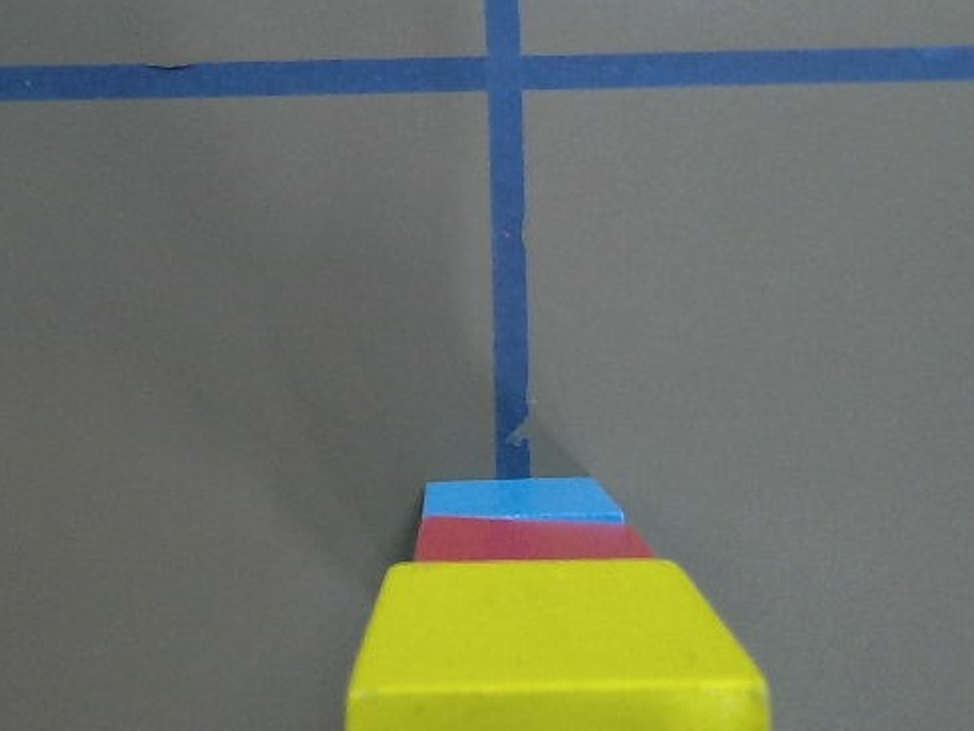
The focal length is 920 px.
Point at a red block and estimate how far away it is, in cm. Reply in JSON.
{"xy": [449, 538], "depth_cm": 20.6}
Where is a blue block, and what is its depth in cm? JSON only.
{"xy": [538, 498], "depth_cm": 24.0}
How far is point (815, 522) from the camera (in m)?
0.27
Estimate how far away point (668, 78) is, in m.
0.27
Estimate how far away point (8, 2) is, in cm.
26.6
